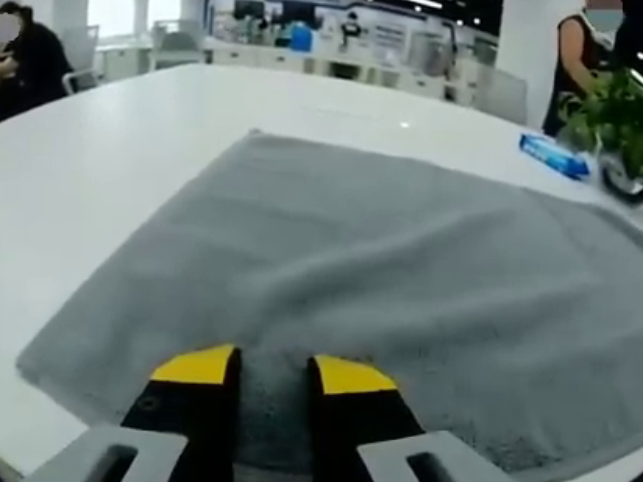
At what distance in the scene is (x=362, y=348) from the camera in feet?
0.46

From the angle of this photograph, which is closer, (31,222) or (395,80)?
(31,222)

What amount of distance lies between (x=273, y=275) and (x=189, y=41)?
2.83 meters

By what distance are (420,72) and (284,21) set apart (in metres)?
3.44

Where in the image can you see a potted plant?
(626,130)

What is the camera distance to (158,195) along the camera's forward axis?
0.708 ft

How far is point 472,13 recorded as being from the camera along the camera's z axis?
175.62 inches

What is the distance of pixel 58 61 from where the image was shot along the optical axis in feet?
4.30

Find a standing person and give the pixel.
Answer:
(579, 28)

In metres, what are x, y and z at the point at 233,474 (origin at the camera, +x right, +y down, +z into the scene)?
(-0.024, 0.075, 0.084)

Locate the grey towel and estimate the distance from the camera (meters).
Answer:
(411, 278), 0.187 meters

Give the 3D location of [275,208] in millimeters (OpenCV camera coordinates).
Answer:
(-32, -23, 229)

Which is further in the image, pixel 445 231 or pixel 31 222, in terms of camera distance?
pixel 445 231

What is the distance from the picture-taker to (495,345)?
15.0 cm

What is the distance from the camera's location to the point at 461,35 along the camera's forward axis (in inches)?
189.21

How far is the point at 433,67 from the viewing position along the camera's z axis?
3.04 metres

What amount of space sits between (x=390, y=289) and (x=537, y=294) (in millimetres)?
115

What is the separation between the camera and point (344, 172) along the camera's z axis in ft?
1.01

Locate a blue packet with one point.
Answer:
[553,155]

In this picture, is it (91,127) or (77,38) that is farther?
(77,38)

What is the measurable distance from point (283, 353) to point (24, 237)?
0.17 metres
